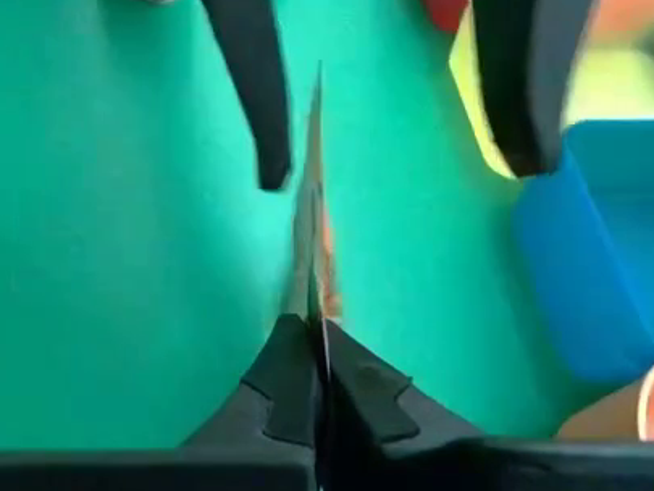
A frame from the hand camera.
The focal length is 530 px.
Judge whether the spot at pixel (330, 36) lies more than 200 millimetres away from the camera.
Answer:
Yes.
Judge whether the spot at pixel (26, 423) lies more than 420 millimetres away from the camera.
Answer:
No.
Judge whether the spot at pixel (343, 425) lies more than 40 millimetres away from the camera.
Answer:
Yes.
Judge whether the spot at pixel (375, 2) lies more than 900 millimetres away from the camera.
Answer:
No.
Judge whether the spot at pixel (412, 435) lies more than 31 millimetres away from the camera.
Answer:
Yes.
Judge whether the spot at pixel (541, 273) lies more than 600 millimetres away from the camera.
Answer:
No.
